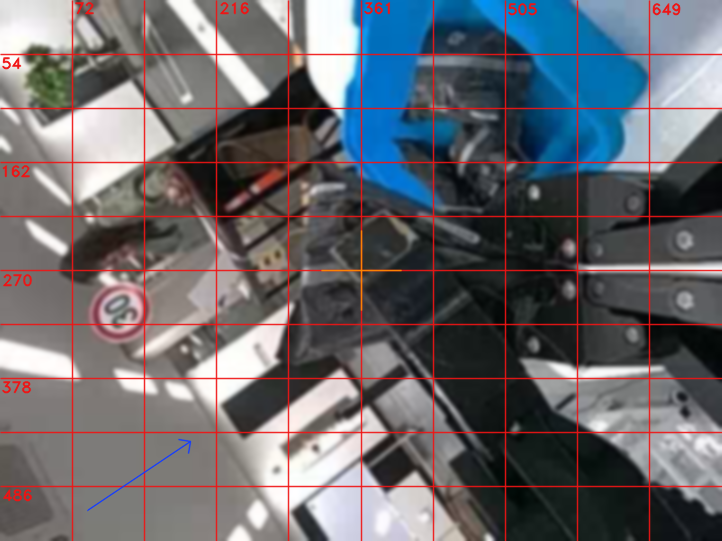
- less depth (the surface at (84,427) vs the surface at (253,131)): The surface at (253,131)
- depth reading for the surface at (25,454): 280 centimetres
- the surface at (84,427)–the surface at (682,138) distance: 435 centimetres
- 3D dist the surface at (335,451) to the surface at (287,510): 94 centimetres
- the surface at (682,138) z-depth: 34 centimetres
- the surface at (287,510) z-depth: 608 centimetres
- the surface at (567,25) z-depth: 32 centimetres
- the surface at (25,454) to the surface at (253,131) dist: 247 centimetres
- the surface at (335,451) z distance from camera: 623 centimetres
